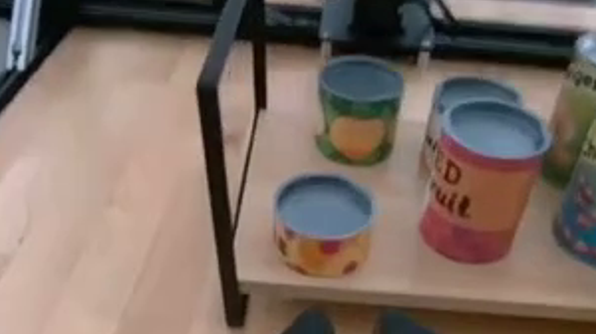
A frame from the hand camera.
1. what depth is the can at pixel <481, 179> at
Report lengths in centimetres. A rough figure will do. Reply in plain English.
In camera coordinates, the can at pixel <481, 179> has a depth of 37 centimetres.
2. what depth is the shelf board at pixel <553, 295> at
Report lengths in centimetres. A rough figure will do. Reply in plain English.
In camera coordinates, the shelf board at pixel <553, 295> has a depth of 40 centimetres.
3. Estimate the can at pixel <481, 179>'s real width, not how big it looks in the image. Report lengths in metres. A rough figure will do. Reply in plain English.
Edge to edge, the can at pixel <481, 179> spans 0.06 metres.
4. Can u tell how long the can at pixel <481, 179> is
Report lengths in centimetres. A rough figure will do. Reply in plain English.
In real life, the can at pixel <481, 179> is about 10 centimetres long.
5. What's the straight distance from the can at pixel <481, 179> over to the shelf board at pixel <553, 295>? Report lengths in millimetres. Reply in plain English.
A straight line from the can at pixel <481, 179> to the shelf board at pixel <553, 295> would be 91 millimetres long.
